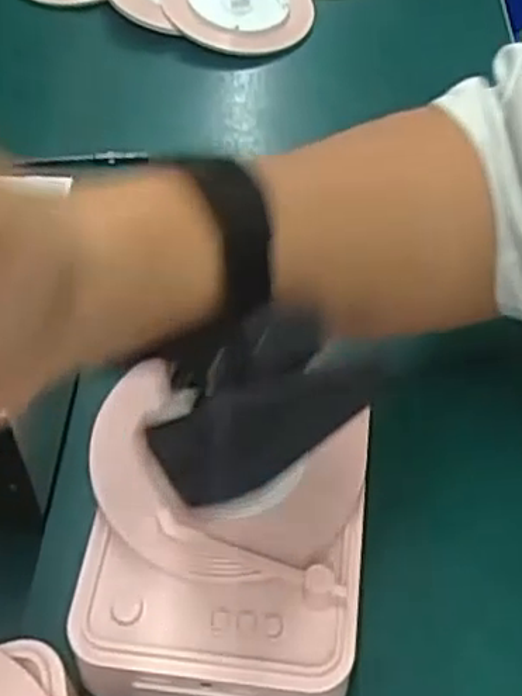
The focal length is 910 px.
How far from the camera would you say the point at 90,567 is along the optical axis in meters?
0.325

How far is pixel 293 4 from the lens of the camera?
23.23 inches

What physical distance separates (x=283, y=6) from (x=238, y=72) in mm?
67

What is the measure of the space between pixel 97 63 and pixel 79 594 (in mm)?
373

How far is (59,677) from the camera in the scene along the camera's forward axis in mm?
304

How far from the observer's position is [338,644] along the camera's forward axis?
31.6 cm

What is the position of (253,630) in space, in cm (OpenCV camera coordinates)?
(-0.2, 9.5, 31.6)

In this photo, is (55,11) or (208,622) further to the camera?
(55,11)

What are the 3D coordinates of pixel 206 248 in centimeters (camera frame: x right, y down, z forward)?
(-1.4, -2.6, 23.6)

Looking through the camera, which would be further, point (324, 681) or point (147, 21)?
point (147, 21)

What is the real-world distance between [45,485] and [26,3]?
0.370 m

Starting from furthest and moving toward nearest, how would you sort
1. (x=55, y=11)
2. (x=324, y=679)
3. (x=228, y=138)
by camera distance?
(x=55, y=11), (x=228, y=138), (x=324, y=679)

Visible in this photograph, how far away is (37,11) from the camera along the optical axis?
23.21 inches

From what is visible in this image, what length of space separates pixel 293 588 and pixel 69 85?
1.266ft

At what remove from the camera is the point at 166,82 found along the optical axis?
0.571 m

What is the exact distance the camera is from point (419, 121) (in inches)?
13.62

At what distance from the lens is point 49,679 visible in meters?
0.302

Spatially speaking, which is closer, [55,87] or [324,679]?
[324,679]

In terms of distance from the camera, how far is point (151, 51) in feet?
1.878

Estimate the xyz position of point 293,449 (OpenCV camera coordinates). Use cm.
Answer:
(0.9, 2.7, 24.4)

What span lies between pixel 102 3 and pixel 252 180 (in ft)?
1.262

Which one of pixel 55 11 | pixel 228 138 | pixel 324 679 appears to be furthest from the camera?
pixel 55 11

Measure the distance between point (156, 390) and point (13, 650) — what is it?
0.118 metres
